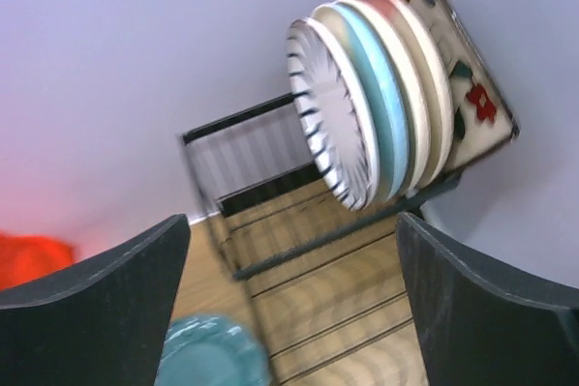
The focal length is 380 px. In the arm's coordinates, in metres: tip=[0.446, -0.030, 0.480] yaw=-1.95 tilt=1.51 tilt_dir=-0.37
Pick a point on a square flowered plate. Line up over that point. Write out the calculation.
Square flowered plate: pixel (484, 122)
Where the gripper would land: (347, 382)
Gap right in the image ≈ 0.136 m
Gap up in the image ≈ 0.136 m
Image right, in the arm's axes = (cos(yaw), sin(yaw)) = (cos(-1.95), sin(-1.95)) = (-0.370, -0.929)
Image up, in the arm's axes = (-sin(yaw), cos(yaw)) = (0.929, -0.370)
Move = gap right * image right + gap up * image up = 0.136 * (-0.370, -0.929) + 0.136 * (0.929, -0.370) = (0.076, -0.177) m
Goal = tip + move = (0.446, -0.030) + (0.076, -0.177) = (0.522, -0.207) m
Length of the move = sqrt(0.076^2 + (-0.177)^2) = 0.193 m
Already lined up (within 0.02 m)? 0.193 >= 0.02, so no
